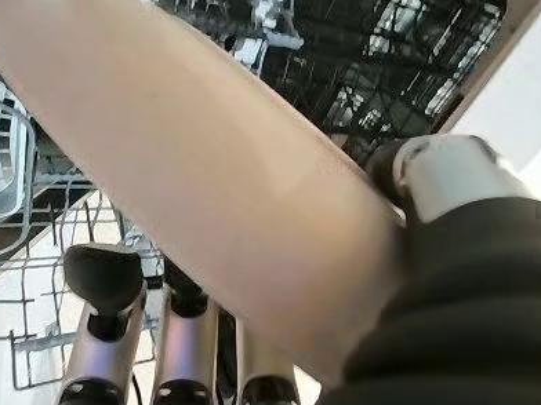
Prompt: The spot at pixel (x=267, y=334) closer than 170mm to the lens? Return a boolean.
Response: True

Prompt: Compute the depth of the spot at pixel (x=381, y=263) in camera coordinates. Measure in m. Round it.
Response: 0.08m.

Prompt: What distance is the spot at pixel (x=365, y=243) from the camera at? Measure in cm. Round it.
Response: 8cm.

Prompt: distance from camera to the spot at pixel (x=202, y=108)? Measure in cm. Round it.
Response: 8cm.

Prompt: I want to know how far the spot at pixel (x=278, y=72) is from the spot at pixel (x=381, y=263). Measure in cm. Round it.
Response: 40cm.

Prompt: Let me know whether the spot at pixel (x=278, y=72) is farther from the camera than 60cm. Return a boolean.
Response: False

